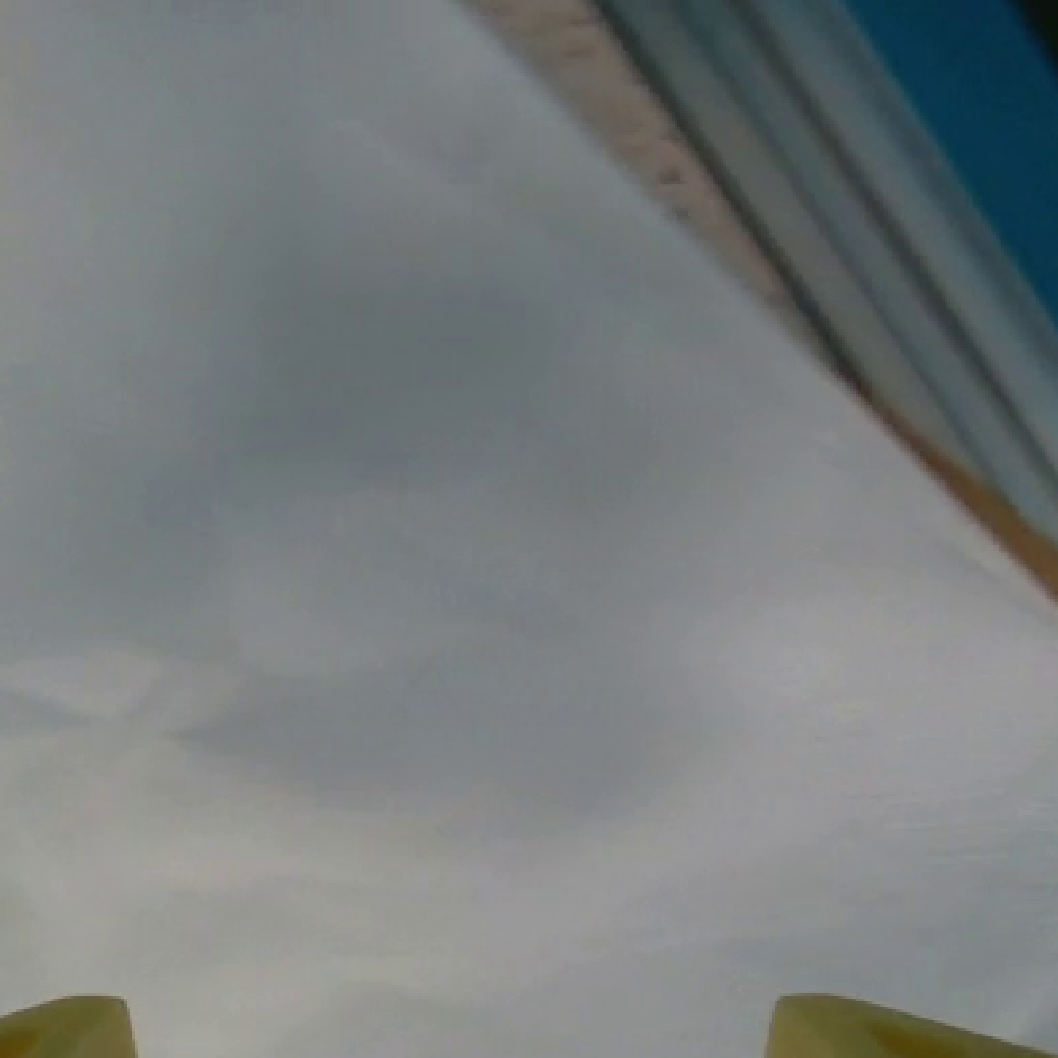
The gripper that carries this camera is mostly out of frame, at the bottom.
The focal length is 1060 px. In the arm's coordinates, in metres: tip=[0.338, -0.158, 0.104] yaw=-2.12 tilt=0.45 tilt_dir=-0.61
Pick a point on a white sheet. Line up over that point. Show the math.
White sheet: at (217, 549)
Spot straight below the gripper: (435, 899)
Offset right in the picture ~ -0.029 m
Offset up in the picture ~ 0.050 m
Picture right, in the arm's axes = (cos(yaw), sin(yaw)) = (cos(-2.12), sin(-2.12)) = (-0.522, -0.853)
Picture up, in the arm's axes = (-sin(yaw), cos(yaw)) = (0.853, -0.522)
Move = offset right * picture right + offset up * picture up = -0.029 * (-0.522, -0.853) + 0.050 * (0.853, -0.522) = (0.058, -0.001) m
New position = tip + move = (0.338, -0.158) + (0.058, -0.001) = (0.396, -0.159) m
Distance to move = sqrt(0.058**2 + (-0.001)**2) = 0.058 m
Lined up to begin with (within 0.02 m)? 0.058 >= 0.02, so no
